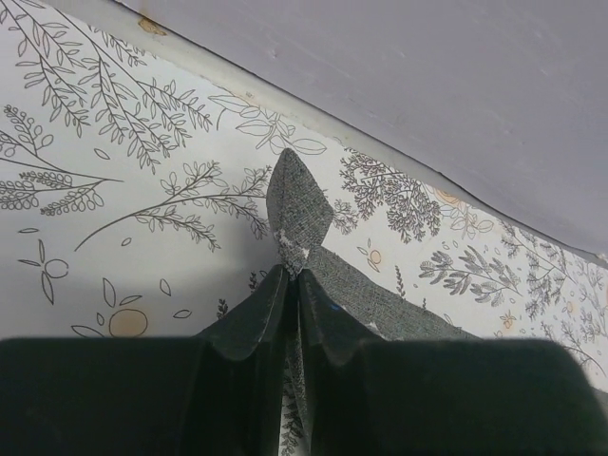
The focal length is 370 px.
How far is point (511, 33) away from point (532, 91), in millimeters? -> roughly 43 millimeters
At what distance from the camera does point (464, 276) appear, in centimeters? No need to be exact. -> The camera is 24 centimeters from point (464, 276).
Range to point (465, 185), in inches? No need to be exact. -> About 11 inches from the camera.
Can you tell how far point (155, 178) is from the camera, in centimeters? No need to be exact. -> 15 centimeters from the camera.
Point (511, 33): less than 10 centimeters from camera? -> no
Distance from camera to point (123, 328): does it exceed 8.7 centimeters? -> yes
